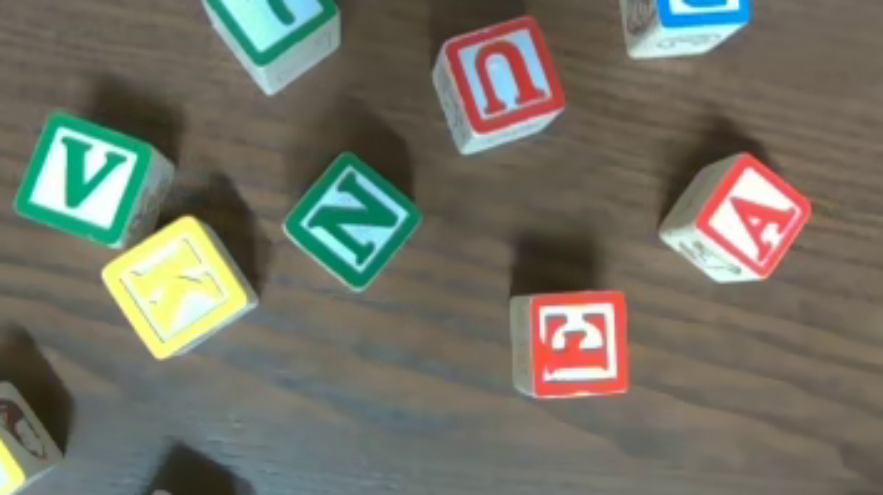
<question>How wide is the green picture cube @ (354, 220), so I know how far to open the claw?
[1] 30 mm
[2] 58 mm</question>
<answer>1</answer>
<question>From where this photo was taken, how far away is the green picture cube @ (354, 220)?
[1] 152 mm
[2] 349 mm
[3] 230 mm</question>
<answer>3</answer>
